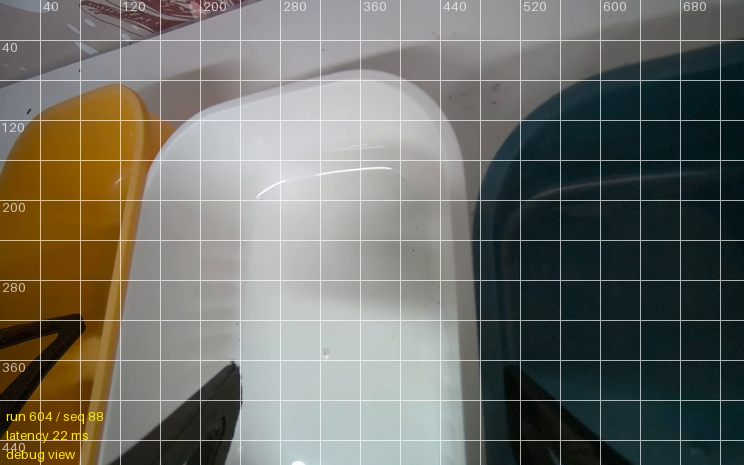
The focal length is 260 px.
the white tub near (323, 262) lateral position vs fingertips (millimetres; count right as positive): -28
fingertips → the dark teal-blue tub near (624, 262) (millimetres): 125
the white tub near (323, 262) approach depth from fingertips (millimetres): 76
